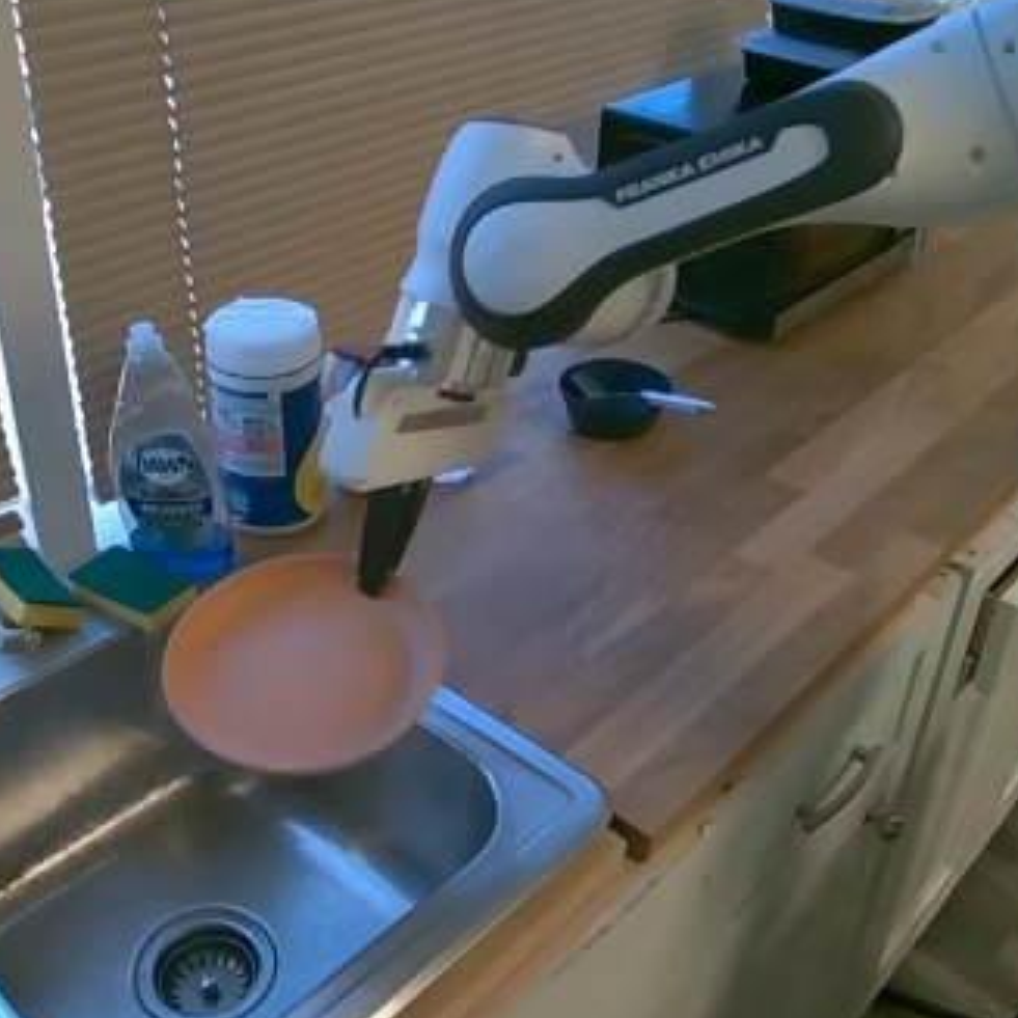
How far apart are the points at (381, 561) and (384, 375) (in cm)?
16.3
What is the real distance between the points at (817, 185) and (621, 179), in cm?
10.3
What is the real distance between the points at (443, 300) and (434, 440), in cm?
10.6
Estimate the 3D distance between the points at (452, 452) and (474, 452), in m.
0.038
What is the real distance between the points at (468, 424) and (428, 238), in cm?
15.3
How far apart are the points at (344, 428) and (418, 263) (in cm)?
12.9
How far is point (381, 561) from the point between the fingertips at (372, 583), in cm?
2.7
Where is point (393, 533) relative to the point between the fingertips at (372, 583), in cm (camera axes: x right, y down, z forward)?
1.6, -3.9, -2.8
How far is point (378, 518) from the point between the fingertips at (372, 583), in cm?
5.8
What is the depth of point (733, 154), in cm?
66.7
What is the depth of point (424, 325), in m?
0.844
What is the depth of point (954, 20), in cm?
66.5
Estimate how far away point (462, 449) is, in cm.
93.3
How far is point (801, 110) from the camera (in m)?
0.655
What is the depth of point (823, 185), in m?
0.653
